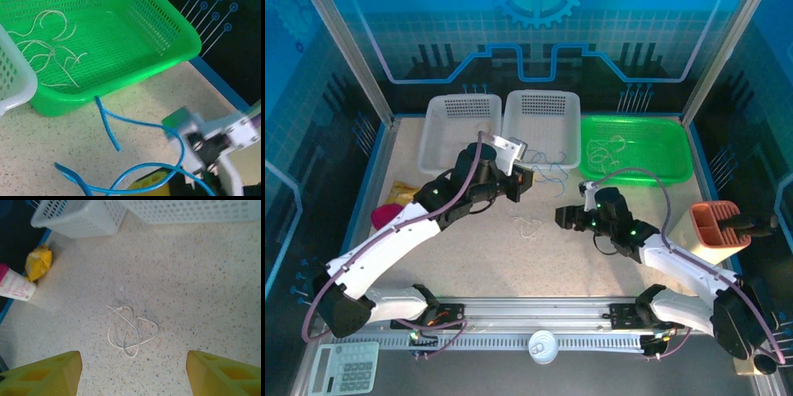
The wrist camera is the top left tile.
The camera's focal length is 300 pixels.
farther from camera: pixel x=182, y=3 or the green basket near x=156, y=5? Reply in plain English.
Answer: Pixel x=182, y=3 is the more distant one.
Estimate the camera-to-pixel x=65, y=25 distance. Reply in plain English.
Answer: About 59.5cm.
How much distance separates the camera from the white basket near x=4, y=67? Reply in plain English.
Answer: 38.4cm.
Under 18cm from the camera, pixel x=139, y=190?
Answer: No
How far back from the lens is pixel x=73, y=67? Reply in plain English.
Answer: 54.1cm, roughly.
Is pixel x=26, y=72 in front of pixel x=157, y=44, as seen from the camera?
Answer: Yes
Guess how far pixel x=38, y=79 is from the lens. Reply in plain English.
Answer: 48.7cm.
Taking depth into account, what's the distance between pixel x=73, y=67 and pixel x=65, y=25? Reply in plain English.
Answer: About 10.6cm.
